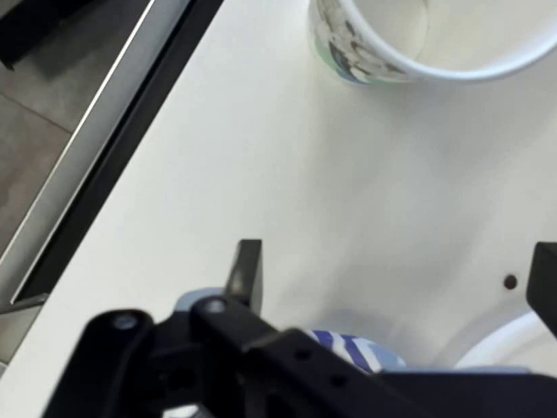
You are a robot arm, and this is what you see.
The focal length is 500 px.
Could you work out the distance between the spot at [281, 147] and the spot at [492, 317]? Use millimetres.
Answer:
153 mm
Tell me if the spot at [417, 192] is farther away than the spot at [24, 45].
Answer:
No
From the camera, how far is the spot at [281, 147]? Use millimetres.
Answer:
254 mm
